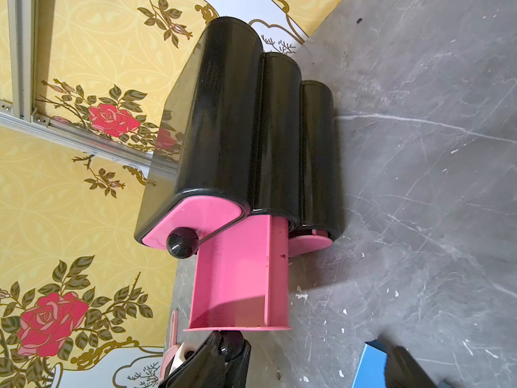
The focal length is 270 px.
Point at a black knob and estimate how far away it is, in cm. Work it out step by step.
Location: (182, 241)
Opposite edges: (182, 227), (182, 258)
Apparent span = 258 - 227 = 31 px
Actual span ≈ 3.1 cm
Distance = focal length × actual span / apparent span = 270 × 3.1 / 31 = 27.0 cm
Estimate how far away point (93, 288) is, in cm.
67.7
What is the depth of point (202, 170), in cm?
22.9
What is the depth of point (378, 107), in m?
0.33
